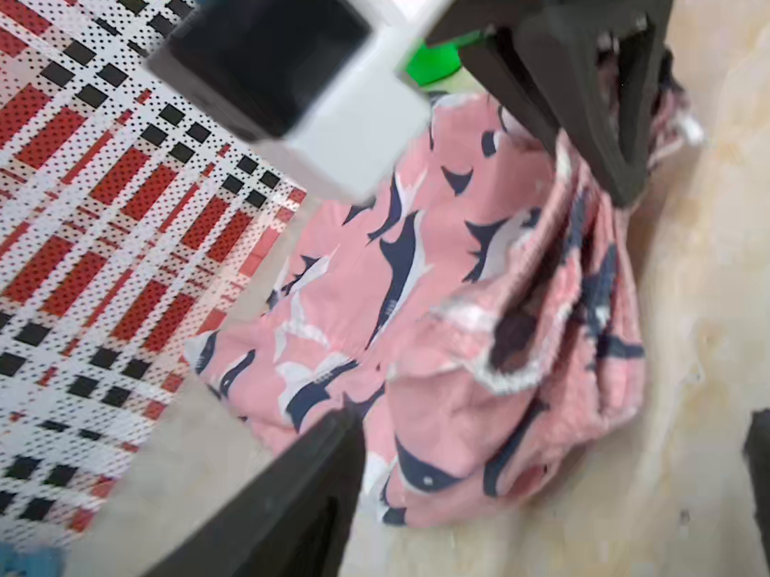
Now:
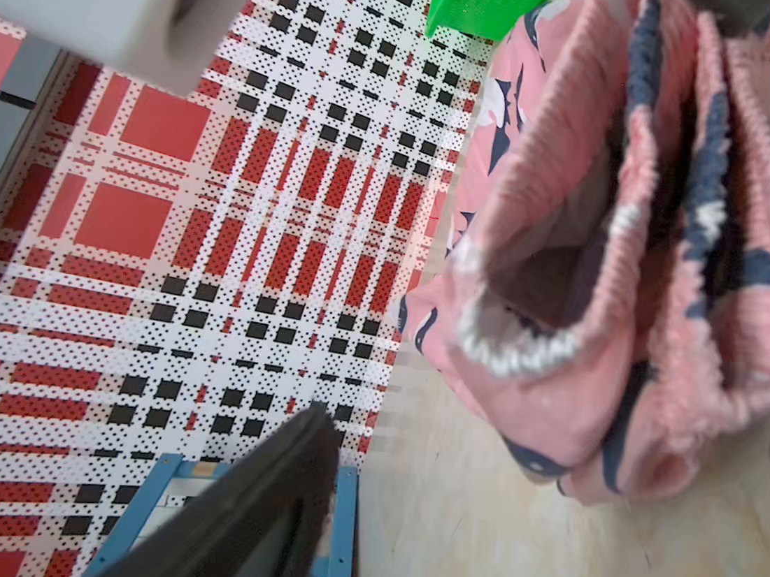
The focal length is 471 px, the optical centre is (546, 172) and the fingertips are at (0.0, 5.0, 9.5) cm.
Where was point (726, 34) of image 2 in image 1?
[614, 207]
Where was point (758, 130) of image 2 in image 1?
[625, 267]
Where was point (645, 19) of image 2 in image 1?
[580, 196]
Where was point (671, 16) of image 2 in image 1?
[591, 195]
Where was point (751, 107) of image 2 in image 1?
[624, 253]
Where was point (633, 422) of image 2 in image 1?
[525, 438]
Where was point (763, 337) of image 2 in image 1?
[612, 388]
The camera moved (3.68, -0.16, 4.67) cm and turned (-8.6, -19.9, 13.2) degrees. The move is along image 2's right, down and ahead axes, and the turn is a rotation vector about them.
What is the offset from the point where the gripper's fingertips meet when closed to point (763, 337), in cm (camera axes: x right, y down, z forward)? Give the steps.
Match in image 1: (612, 388)
Lens distortion: small, but non-square pixels can throw off triangulation
Estimated depth ≈ 8.6 cm
Right of the camera ≈ 4.0 cm
Down from the camera ≈ 2.8 cm
Offset = (right, down, depth) - fingertips = (4.0, 2.8, 8.6) - (0.0, 5.0, 9.5) = (4.0, -2.2, -0.9) cm
Between the fingers? no
